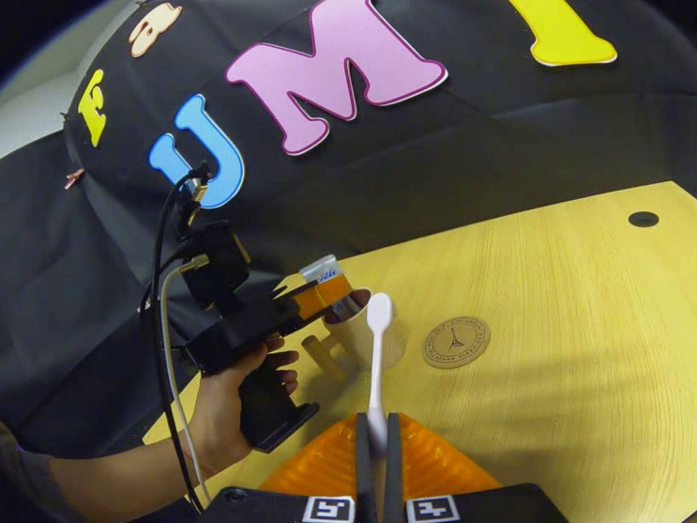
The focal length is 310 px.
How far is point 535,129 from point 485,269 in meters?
0.300

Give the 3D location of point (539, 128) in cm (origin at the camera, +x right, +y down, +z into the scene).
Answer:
(32.0, -27.0, 39.6)

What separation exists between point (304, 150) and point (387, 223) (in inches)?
9.94

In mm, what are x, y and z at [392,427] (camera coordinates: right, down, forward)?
(18, 81, 111)

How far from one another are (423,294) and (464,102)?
379 millimetres

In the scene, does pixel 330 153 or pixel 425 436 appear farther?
pixel 330 153

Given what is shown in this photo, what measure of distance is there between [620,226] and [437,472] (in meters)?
0.475

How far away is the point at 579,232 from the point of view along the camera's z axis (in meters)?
0.371

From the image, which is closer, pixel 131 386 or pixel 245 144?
pixel 245 144

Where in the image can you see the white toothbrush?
[376, 358]

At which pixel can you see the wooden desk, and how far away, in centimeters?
(607, 315), 22.5 centimeters

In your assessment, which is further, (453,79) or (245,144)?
(245,144)

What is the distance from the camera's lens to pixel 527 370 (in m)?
0.237

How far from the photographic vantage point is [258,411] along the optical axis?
0.737 ft

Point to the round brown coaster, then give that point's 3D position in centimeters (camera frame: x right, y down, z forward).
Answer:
(455, 342), at (12.7, 10.8, 33.1)

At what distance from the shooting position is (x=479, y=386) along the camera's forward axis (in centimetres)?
25.5

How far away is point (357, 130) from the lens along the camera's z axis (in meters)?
0.523

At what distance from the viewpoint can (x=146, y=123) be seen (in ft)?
2.048

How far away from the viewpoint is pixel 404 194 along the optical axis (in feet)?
1.949

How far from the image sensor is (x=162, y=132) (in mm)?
635
